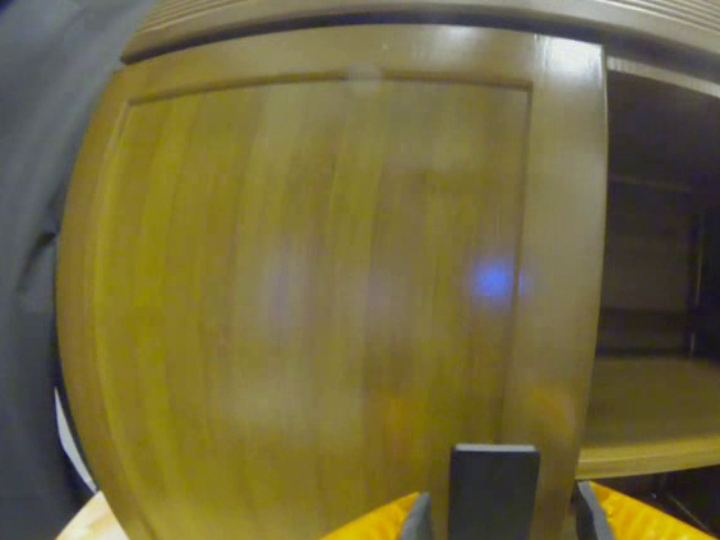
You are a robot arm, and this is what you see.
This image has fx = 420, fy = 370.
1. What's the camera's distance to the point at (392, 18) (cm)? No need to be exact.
17 centimetres
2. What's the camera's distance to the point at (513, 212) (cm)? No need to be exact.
15 centimetres
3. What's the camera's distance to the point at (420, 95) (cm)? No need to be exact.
15 centimetres
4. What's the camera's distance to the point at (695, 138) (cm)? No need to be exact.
20 centimetres
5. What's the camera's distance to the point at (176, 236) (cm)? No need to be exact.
17 centimetres
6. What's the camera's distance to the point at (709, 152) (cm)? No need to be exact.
22 centimetres
